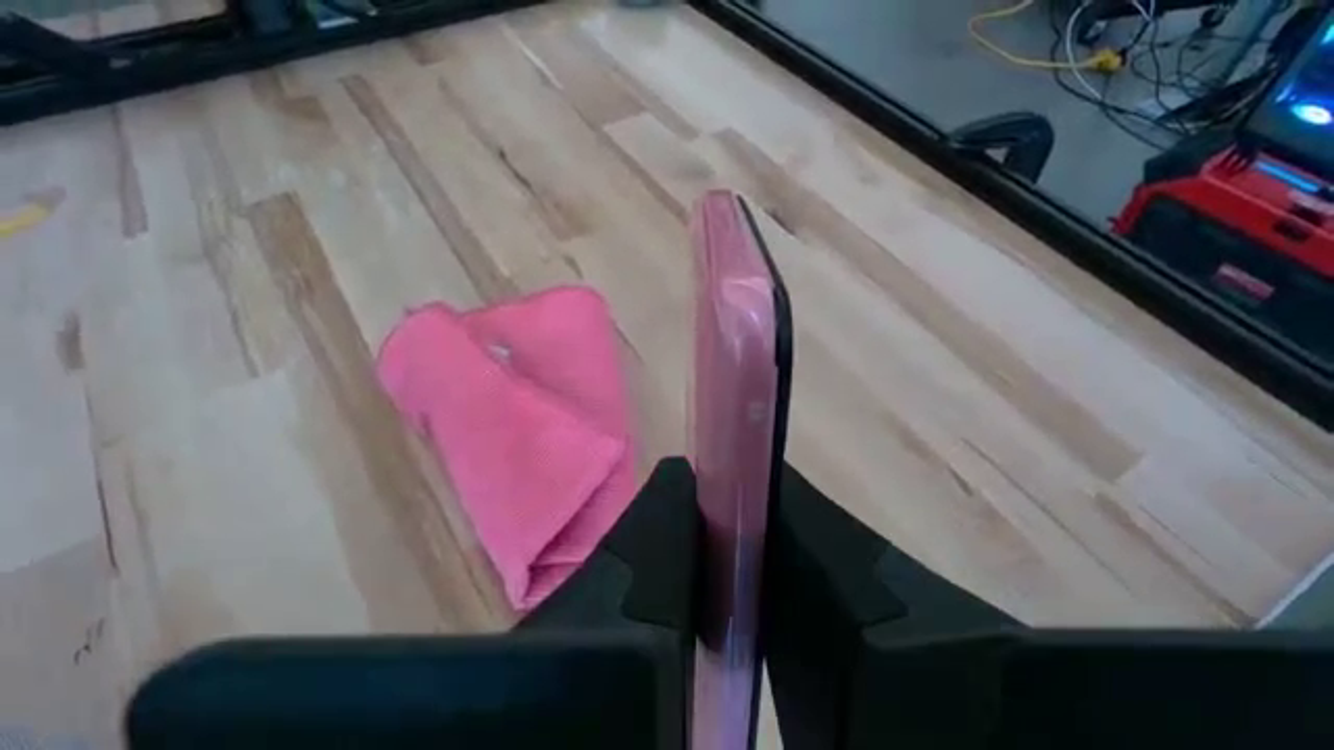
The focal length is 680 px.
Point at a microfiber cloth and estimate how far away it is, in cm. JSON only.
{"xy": [497, 373], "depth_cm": 31.7}
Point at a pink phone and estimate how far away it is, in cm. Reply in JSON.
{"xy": [743, 319], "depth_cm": 6.9}
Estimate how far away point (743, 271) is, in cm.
7.6
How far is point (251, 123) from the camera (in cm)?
51.6
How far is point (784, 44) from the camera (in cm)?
58.6
